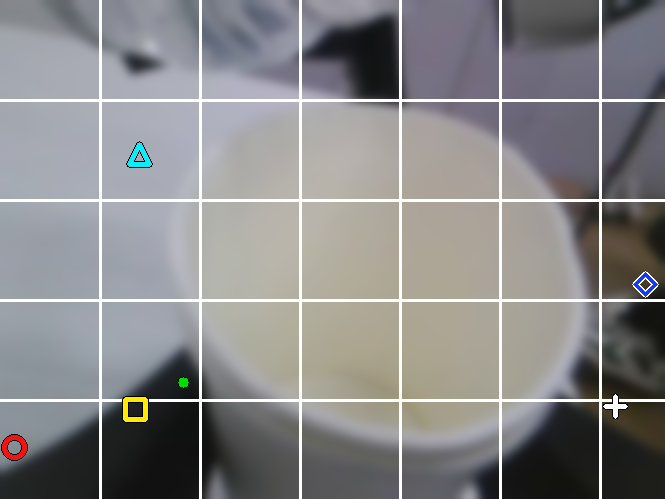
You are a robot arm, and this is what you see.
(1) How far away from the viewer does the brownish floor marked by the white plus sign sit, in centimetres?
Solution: Depth: 125.6 cm.
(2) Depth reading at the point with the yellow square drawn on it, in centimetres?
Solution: That's 7.7 cm.
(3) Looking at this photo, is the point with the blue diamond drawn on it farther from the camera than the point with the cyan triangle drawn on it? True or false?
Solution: True
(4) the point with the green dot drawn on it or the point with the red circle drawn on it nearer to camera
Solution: Should be the point with the green dot drawn on it.
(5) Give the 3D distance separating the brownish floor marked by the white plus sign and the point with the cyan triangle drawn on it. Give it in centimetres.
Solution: Just about 130.8 cm.
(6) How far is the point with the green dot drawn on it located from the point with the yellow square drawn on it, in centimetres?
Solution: roughly 0.9 cm
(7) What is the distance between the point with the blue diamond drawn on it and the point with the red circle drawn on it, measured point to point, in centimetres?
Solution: Looks like 193.5 cm.
